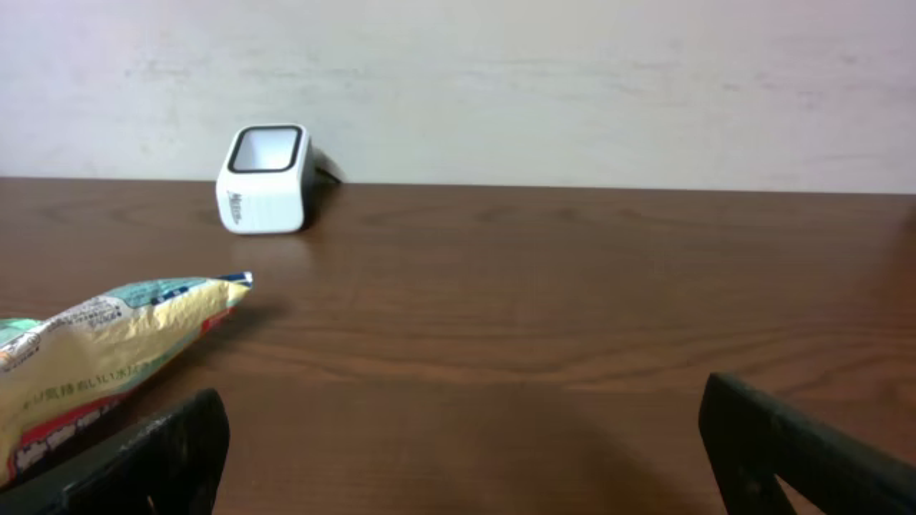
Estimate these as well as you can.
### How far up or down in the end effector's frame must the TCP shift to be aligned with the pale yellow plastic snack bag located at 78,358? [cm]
8.2 down

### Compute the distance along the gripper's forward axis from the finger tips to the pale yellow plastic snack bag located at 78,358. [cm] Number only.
12.9

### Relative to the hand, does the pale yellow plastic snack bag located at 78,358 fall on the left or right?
left

